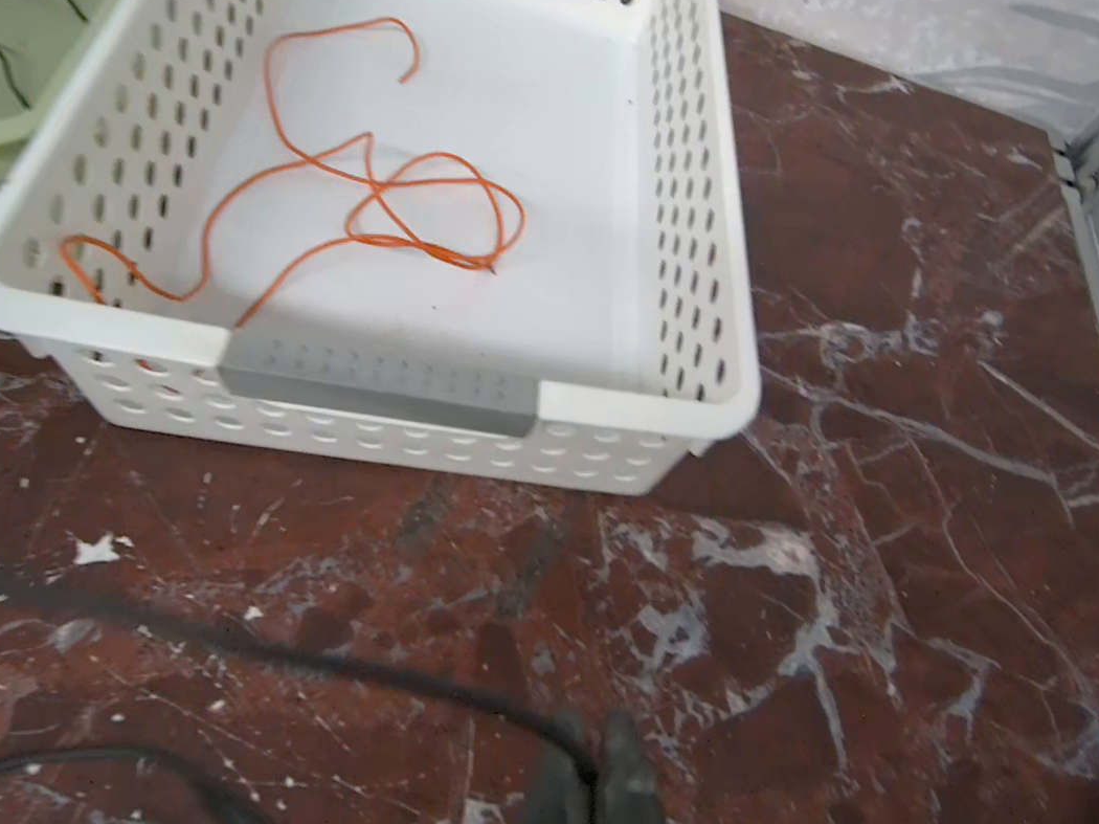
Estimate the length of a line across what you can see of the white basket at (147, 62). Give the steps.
Physical size ≈ 21.3 cm
Opposite edges: (67, 75), (737, 176)
Apparent size = √((737 − 67)² + (176 − 75)²) = 678 px
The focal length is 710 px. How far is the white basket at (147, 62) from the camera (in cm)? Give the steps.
Distance = focal length × physical size / apparent size = 710 × 21.3 / 678 = 22.3 cm
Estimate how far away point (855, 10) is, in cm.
48.9
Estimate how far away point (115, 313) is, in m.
0.173
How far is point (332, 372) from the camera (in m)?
0.180
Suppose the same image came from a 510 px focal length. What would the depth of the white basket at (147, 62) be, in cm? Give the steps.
Distance = focal length × physical size / apparent size = 510 × 21.3 / 678 = 16.0 cm
